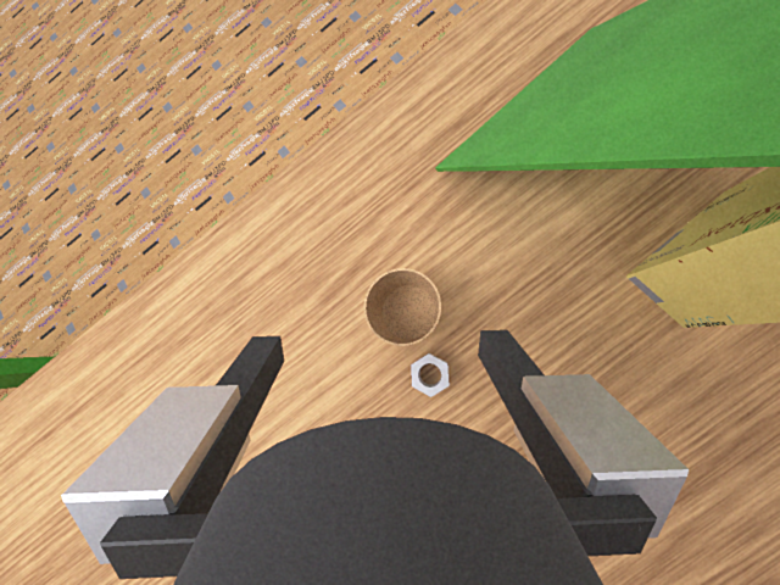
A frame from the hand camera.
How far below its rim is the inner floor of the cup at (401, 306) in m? 0.038
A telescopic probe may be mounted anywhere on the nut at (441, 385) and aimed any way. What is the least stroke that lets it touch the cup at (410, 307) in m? 0.011
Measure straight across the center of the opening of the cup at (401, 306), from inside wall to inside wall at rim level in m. 0.047
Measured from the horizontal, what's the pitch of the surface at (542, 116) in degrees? 51
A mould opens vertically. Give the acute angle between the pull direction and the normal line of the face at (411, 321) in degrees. 0
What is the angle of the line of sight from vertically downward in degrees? 14
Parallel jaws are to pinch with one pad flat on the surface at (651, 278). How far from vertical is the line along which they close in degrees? 90
